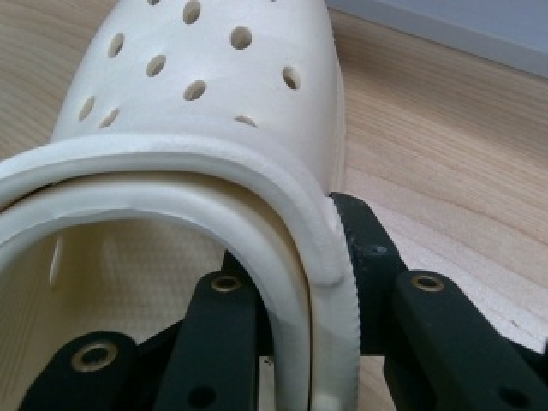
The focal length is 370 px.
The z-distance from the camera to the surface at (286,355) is 7.2cm.
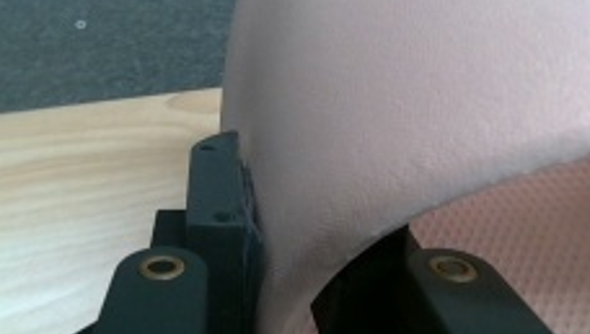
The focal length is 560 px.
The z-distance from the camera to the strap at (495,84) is 7.0cm.
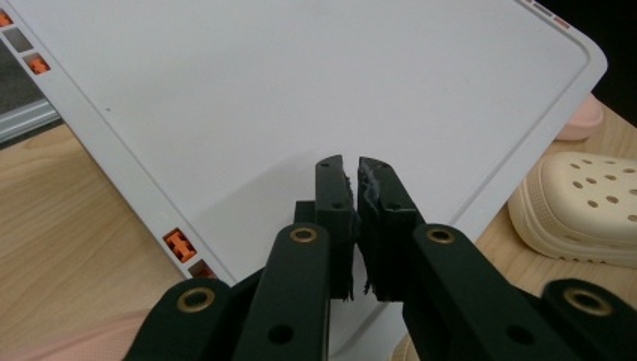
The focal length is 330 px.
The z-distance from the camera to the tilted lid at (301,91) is 13.2cm.
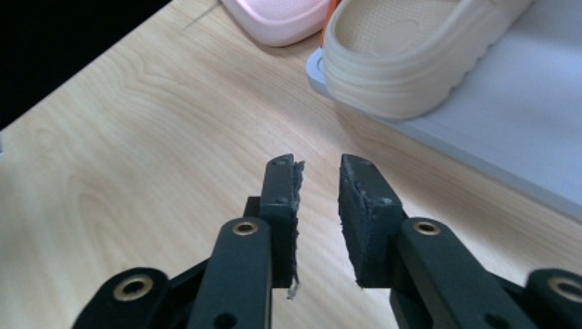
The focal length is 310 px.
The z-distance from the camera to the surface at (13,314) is 21.6cm.
